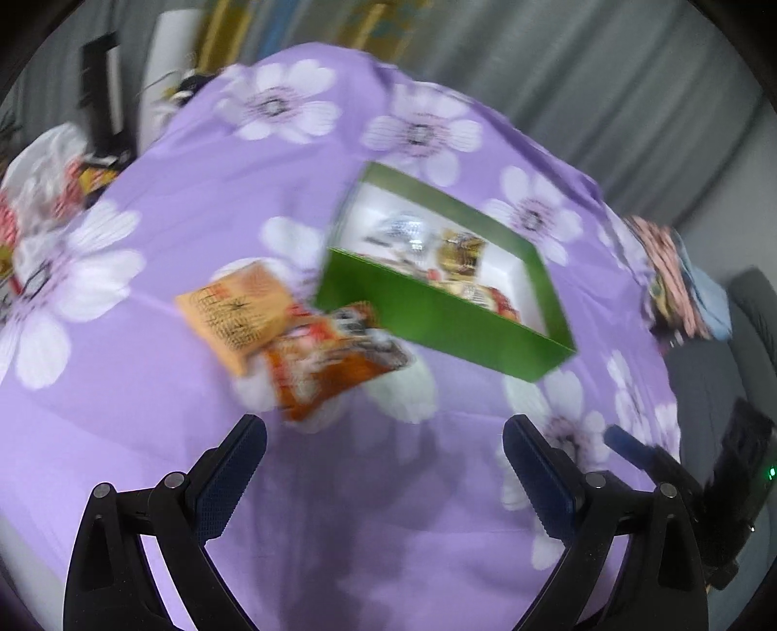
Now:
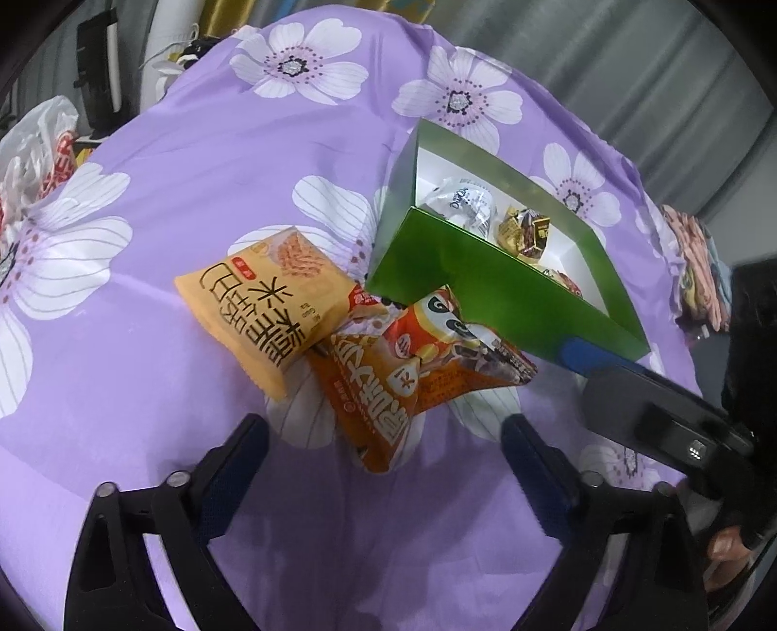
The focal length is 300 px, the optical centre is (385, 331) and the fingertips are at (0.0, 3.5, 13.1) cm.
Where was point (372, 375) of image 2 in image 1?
[297, 360]
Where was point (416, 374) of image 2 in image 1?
[325, 360]
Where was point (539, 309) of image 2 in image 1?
[450, 320]
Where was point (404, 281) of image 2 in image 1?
[338, 298]
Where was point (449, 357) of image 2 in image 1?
[349, 349]
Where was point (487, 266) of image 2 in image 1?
[402, 288]
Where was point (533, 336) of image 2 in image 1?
[454, 342]
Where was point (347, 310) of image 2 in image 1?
[289, 319]
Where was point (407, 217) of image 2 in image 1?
[329, 254]
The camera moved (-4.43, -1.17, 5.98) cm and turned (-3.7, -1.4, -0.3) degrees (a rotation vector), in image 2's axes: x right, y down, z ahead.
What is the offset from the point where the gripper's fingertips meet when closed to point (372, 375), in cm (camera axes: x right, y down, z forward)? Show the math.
Match in image 1: (297, 360)
Lens distortion: small
With the camera's turn undone = (297, 360) rotated by (3.7, 1.4, 0.3) degrees = (305, 340)
Shift in x = 305 - 372 = -67 px
Pixels from centre = 305 - 385 = -80 px
Depth = (focal length * move right - pixels from centre * move ahead) / shift = (300 * (-4.43) - (-80) * 5.98) / (-67) = (-1329 - (-478.4)) / (-67) = -850.6 / (-67) = 12.7 cm
Right of the camera = (x - centre x) * depth / focal length = (372 - 385) * 12.7 / 300 = -0.6 cm
Down from the camera = (y - centre y) * depth / focal length = (375 - 331) * 12.7 / 300 = 1.9 cm
From the fingertips = (right, down, depth) - fingertips = (-0.6, 1.9, 12.7) - (0.0, 3.5, 13.1) = (-0.6, -1.6, -0.4) cm
Between the fingers? maybe
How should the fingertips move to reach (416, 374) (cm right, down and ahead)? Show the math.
Match in image 1: (325, 360)
Lens distortion: small
With the camera's turn undone = (325, 360) rotated by (3.7, 1.4, 0.3) degrees = (333, 340)
Shift in x = 333 - 416 = -83 px
Pixels from centre = 333 - 385 = -52 px
Depth = (focal length * move right - pixels from centre * move ahead) / shift = (300 * (-4.43) - (-52) * 5.98) / (-83) = (-1329 - (-310.96)) / (-83) = -1018.04 / (-83) = 12.3 cm
Right of the camera = (x - centre x) * depth / focal length = (416 - 385) * 12.3 / 300 = 1.3 cm
Down from the camera = (y - centre y) * depth / focal length = (374 - 331) * 12.3 / 300 = 1.8 cm
From the fingertips = (right, down, depth) - fingertips = (1.3, 1.8, 12.3) - (0.0, 3.5, 13.1) = (1.3, -1.7, -0.8) cm
Between the fingers? no
